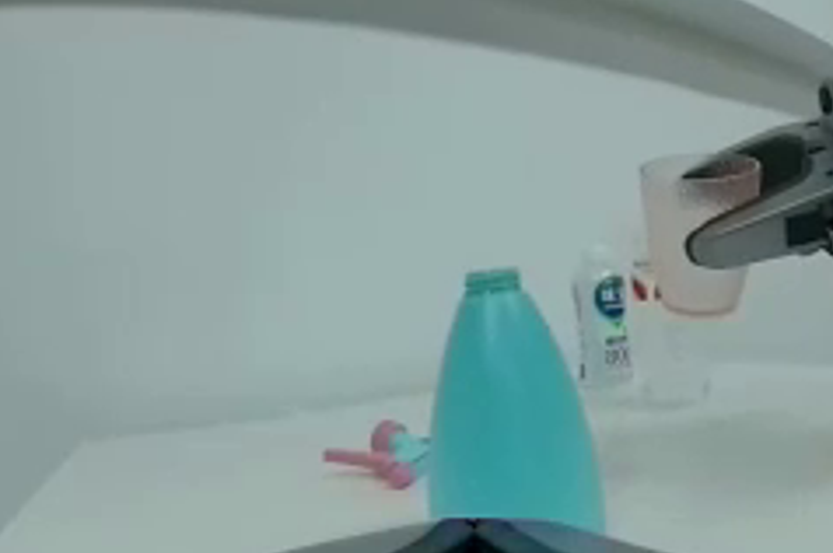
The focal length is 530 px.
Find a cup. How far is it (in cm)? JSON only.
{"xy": [687, 187], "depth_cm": 29.5}
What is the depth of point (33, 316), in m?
0.533
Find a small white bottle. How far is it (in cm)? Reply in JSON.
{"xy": [600, 288], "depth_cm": 58.2}
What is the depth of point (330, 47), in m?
0.757
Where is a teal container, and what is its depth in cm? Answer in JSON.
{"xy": [516, 456], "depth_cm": 19.1}
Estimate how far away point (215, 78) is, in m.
0.671
